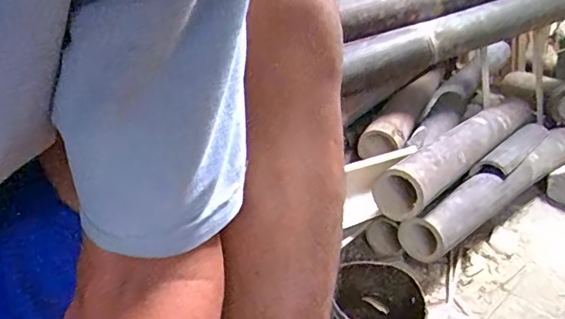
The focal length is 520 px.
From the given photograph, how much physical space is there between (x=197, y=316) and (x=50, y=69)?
14.5cm

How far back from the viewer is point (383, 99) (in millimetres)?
872

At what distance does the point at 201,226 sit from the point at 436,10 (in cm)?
75.7

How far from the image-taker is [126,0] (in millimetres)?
209

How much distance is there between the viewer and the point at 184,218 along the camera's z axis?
10.47 inches

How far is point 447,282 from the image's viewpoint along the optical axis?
0.716 metres

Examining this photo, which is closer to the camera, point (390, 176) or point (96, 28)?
point (96, 28)

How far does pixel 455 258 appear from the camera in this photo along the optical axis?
76.2 centimetres

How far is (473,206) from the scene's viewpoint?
0.737 m

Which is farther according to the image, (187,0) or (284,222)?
(284,222)

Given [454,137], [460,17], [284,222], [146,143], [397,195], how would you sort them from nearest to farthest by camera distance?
[146,143], [284,222], [397,195], [454,137], [460,17]

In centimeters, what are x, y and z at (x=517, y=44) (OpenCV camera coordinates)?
(63.3, -31.0, 139.3)

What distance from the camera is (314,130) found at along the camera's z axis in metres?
0.328

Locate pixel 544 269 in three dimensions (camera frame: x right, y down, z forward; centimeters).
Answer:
(39.2, 16.5, 77.3)

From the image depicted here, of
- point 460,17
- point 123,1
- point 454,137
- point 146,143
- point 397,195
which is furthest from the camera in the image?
point 460,17

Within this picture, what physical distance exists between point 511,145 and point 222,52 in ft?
2.569

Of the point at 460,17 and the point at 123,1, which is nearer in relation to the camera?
the point at 123,1

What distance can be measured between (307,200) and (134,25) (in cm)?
16.3

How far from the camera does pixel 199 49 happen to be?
8.87 inches

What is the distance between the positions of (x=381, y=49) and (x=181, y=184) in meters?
0.707

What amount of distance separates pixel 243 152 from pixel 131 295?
9.7 centimetres

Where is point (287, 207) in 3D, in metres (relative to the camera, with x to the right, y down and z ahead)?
(0.003, 0.031, 0.330)

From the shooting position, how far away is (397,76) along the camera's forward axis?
0.864 metres
